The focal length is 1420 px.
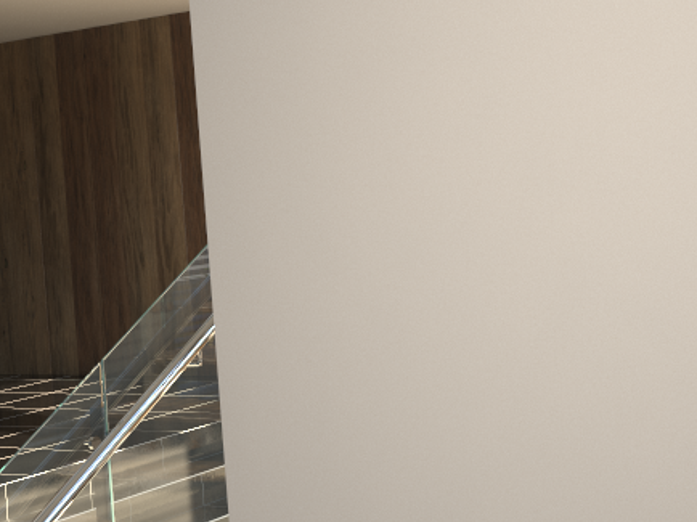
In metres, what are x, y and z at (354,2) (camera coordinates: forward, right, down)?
(0.60, 0.00, -0.11)

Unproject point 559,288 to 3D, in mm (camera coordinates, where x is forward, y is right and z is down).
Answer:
(559, 83, 11)

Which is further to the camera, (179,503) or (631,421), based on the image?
(179,503)

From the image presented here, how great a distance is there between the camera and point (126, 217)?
11.0 metres

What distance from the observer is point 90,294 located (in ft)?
36.9

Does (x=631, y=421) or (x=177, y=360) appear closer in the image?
(x=631, y=421)

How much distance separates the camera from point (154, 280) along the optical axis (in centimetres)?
1086

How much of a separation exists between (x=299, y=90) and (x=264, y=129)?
3cm

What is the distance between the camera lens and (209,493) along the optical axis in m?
4.74

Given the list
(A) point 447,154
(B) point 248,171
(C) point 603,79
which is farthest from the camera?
(B) point 248,171

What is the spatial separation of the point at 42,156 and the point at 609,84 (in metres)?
11.2

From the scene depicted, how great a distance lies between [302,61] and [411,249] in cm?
10

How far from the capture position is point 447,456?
1.96 ft

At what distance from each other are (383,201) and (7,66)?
37.5 feet

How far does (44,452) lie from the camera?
13.6 feet

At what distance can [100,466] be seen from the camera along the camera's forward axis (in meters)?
4.20

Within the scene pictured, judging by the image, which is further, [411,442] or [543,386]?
[411,442]

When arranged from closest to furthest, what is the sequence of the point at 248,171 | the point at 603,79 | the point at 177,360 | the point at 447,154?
1. the point at 603,79
2. the point at 447,154
3. the point at 248,171
4. the point at 177,360

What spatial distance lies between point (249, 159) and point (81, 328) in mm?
10912

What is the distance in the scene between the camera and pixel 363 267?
0.61 meters

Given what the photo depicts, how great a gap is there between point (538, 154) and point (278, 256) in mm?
137

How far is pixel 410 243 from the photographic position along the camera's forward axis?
1.96ft

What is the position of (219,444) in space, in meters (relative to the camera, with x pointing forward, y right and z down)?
(4.78, -0.42, 0.60)
